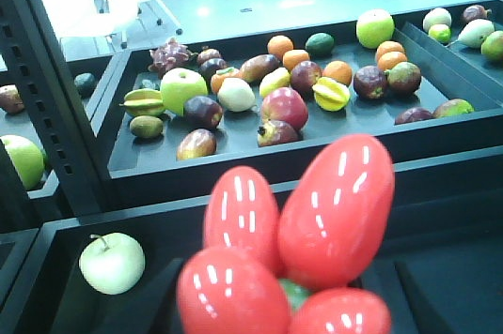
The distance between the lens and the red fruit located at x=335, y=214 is 4.1 inches.
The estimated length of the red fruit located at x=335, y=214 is 1.6 inches.
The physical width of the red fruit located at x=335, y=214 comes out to 0.9 inches.
